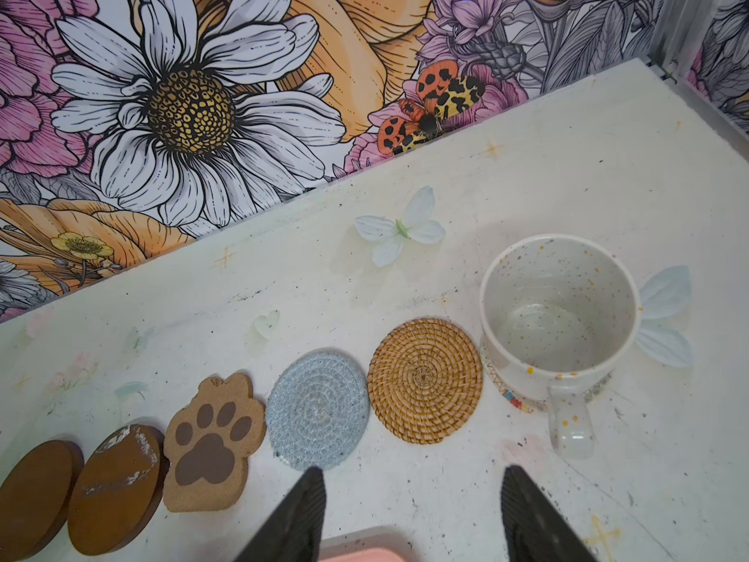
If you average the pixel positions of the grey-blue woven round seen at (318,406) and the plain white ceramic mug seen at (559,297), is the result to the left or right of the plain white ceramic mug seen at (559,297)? left
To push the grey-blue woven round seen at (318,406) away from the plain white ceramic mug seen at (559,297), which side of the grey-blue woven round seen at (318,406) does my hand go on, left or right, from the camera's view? right
